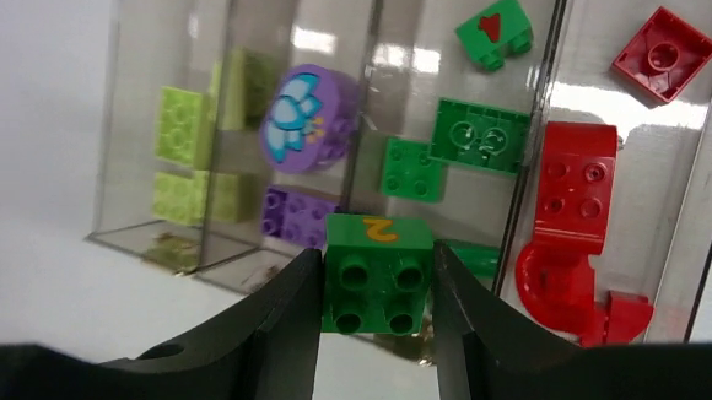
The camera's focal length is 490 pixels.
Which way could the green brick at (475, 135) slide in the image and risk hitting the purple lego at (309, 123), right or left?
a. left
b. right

a

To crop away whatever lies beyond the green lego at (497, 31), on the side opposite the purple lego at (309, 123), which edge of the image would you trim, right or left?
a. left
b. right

b

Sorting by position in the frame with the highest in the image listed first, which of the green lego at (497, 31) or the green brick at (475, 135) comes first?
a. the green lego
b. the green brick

a

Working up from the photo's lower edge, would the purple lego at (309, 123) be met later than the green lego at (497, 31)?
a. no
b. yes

a

